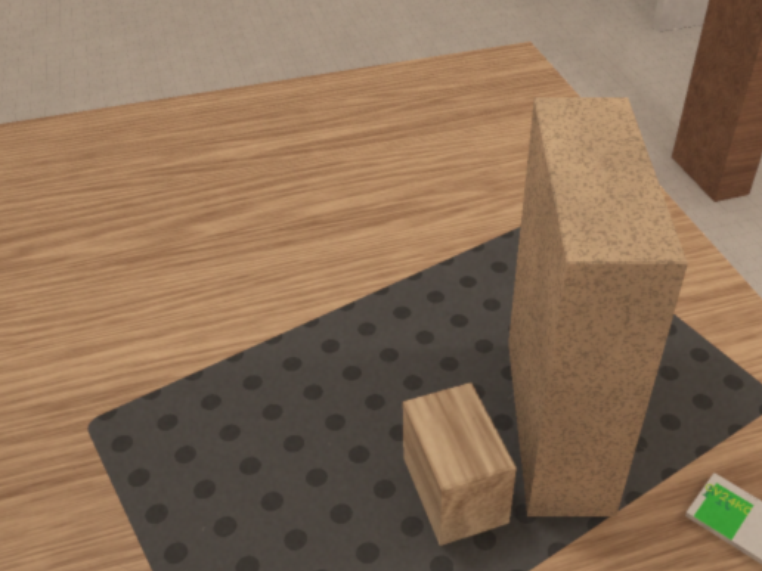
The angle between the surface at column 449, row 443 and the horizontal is 0°.
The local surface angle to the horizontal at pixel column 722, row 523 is 1°.
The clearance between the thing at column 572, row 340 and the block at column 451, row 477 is 0.012 meters.
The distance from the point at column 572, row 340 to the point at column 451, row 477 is 0.105 meters.
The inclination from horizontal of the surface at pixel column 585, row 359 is 90°.
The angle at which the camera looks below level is 43°.
